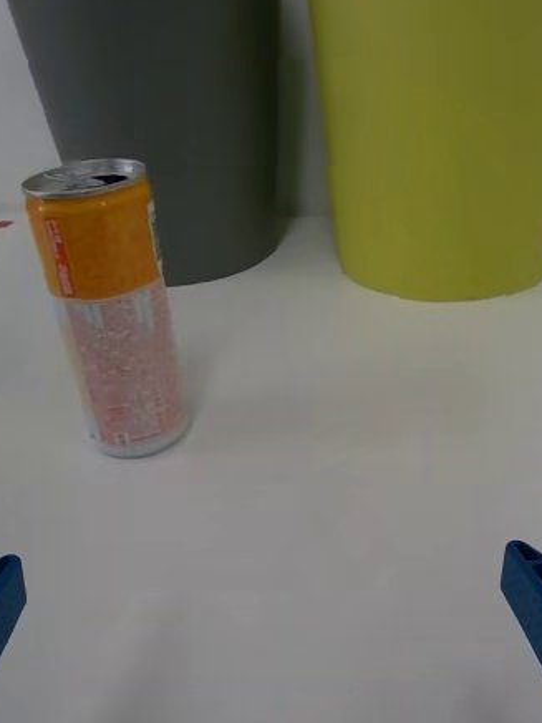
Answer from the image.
Question: What is the depth value of the gray bin at pixel 151,98? Use a full sentence.
Answer: The gray bin at pixel 151,98 sits 42.4 cm from the camera.

Question: What's the depth of the can at pixel 116,314 in this frame? Use a full sentence.
Answer: Looking through the camera, the can at pixel 116,314 is about 27.6 cm away.

Question: Is it the spot at pixel 529,236 or the spot at pixel 411,33 that's closer to the camera? Use a full sentence.
Answer: For the spot at pixel 529,236 versus the spot at pixel 411,33, closer to the camera is the spot at pixel 411,33.

Question: Along the viewing direction, how far away is the spot at pixel 325,229? Use a full sentence.
Answer: In camera coordinates, the spot at pixel 325,229 has a depth of 58.9 cm.

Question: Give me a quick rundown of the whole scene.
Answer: A slim drink can with an orange upper band and a paler lower part stands on a white surface at the left. Behind it are a dark gray container and a yellow-green one, side by side. Blue gripper tips show at the lower left and right edges, with nothing between them but bare surface.

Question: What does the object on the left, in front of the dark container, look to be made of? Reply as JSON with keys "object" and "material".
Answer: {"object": "drink can", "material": "metal"}

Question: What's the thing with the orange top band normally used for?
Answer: It holds a beverage for someone to drink.

